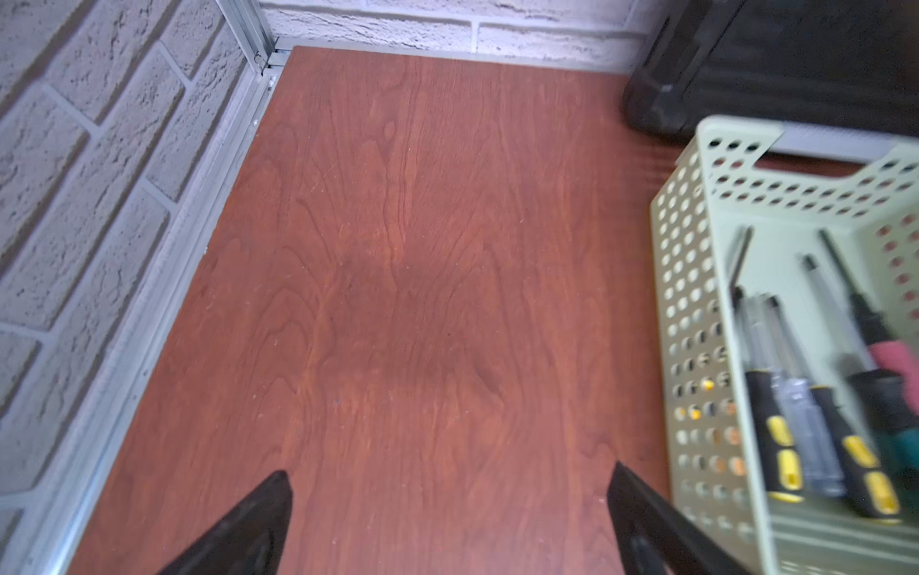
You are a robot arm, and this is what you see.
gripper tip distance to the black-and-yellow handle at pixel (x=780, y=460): 255 millimetres
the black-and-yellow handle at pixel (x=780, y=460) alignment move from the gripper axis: 218 millimetres to the right / 103 millimetres down
